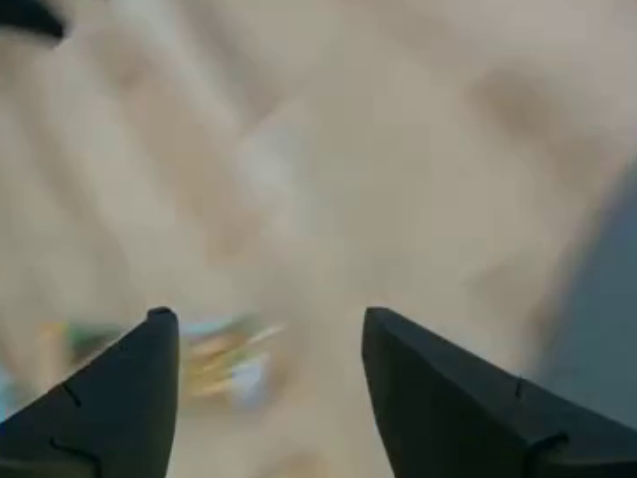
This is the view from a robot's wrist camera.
Any idea how far point (30, 185) is from point (448, 105)? (in mm) Return JSON.
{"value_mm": 263}
Any idea how far point (61, 57) is from point (291, 215)? (in mm) Return JSON.
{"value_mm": 234}
Any idea how far point (53, 211) is from point (616, 206)? (in mm) Return JSON.
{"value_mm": 293}
